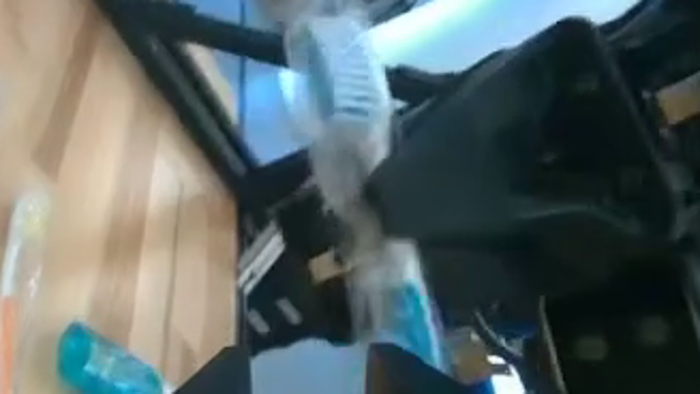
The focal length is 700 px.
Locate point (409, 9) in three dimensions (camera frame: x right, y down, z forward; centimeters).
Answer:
(36.4, -119.4, 462.5)

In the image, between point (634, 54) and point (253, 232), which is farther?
point (253, 232)

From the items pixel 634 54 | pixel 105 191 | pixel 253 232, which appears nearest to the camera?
pixel 634 54

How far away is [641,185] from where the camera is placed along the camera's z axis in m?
0.173

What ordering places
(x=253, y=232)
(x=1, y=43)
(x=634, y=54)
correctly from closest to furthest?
(x=634, y=54), (x=1, y=43), (x=253, y=232)

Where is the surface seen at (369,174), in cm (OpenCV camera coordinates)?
(0.3, -0.4, 14.6)

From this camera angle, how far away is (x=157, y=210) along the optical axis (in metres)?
0.523

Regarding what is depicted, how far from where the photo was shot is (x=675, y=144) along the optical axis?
185 mm

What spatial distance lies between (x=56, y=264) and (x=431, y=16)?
4405 millimetres

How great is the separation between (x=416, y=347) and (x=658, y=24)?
0.111m

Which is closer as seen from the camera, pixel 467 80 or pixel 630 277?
pixel 467 80

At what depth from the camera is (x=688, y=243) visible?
212 mm

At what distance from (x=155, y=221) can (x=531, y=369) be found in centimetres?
35.5

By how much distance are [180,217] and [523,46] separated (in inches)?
16.76

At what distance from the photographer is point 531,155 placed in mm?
178

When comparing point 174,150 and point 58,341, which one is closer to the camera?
point 58,341

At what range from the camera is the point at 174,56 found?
2.063 feet

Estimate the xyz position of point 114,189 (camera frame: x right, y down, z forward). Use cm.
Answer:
(-16.6, -0.5, 47.1)

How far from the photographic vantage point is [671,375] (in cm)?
20.5

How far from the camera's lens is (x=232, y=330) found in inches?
22.79

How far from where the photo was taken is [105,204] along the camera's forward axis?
0.454 meters

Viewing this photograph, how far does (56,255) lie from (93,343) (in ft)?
0.194
